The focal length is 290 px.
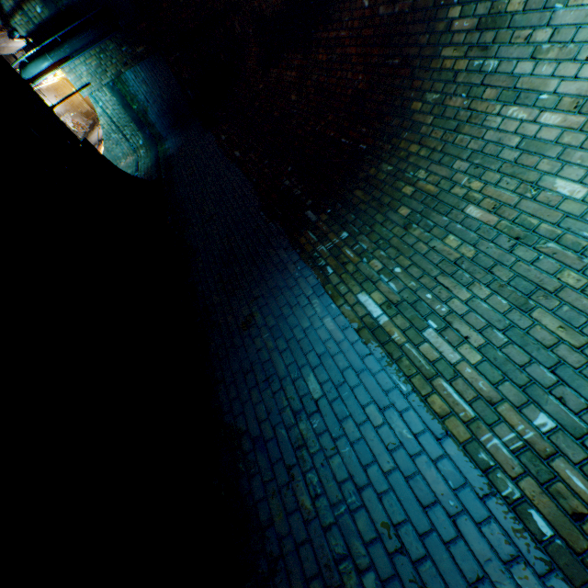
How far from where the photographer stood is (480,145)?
8.05 ft

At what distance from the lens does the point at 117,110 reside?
9.26 meters

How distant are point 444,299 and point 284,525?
185 centimetres

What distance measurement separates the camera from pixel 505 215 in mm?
2180

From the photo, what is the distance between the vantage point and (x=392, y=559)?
1506 mm

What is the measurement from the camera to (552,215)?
1.96 metres

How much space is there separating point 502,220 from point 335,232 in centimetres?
150

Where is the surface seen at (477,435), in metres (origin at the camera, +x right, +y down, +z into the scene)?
(1.03, 0.80, 1.66)

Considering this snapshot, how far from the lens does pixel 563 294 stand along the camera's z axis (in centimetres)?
179

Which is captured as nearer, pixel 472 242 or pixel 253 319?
pixel 472 242

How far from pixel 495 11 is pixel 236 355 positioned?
3.59 m

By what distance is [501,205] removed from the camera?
7.30 ft

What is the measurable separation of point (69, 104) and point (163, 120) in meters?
19.5

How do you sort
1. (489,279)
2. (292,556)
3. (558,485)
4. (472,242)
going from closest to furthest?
1. (558,485)
2. (292,556)
3. (489,279)
4. (472,242)

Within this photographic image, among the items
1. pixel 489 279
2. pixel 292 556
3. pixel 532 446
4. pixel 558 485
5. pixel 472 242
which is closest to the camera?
pixel 558 485

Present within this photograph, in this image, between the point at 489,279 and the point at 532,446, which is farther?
the point at 489,279

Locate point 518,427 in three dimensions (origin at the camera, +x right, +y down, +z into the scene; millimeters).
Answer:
(1220, 726, 1597)

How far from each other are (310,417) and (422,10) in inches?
158

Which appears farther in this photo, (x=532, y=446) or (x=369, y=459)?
(x=369, y=459)

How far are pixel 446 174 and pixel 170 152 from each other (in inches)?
320

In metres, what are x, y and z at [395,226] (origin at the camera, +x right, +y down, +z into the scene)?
(0.97, -0.65, 2.81)

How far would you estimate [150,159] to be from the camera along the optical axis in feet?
29.2

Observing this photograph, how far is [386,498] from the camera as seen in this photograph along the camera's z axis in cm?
166
